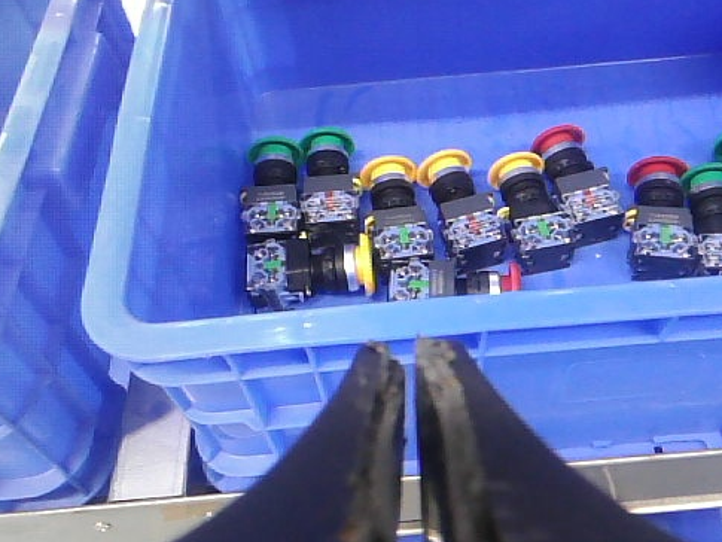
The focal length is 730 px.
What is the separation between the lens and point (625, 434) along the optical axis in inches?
14.51

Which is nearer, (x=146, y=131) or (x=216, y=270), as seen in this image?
(x=146, y=131)

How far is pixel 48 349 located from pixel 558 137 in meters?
0.328

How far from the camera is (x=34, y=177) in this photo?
0.336m

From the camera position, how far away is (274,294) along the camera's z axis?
0.434 meters

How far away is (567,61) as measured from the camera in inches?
21.57

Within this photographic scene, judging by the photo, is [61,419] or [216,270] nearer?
[61,419]

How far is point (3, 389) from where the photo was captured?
0.317 metres

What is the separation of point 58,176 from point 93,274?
0.288ft

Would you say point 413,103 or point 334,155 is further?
point 413,103

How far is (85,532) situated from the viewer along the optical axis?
37.3 centimetres

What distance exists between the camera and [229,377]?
0.285m

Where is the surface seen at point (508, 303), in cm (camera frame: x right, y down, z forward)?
(5.3, 1.2, 26.1)

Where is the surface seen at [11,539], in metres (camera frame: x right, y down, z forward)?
(-0.167, 0.128, 0.374)

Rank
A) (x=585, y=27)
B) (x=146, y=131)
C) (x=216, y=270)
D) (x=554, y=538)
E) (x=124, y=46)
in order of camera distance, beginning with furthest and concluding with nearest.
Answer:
(x=585, y=27), (x=124, y=46), (x=216, y=270), (x=146, y=131), (x=554, y=538)

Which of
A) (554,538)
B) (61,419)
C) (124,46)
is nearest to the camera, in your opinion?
(554,538)

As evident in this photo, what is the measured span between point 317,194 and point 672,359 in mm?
242

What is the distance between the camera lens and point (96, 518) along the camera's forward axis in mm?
375

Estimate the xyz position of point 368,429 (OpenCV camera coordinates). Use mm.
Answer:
(1, 18, 86)

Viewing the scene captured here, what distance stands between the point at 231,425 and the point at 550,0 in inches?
14.30

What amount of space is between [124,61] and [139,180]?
0.571 ft

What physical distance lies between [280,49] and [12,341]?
0.299m

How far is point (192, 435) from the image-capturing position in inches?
15.84
